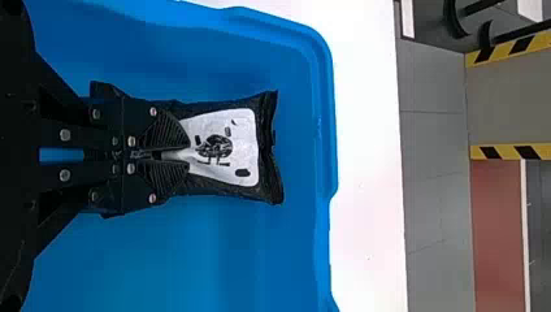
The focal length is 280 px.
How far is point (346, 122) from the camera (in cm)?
31.0
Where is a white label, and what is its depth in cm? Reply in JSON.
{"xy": [221, 156], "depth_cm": 20.5}
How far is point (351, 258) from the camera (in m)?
0.314
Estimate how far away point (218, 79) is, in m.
0.229
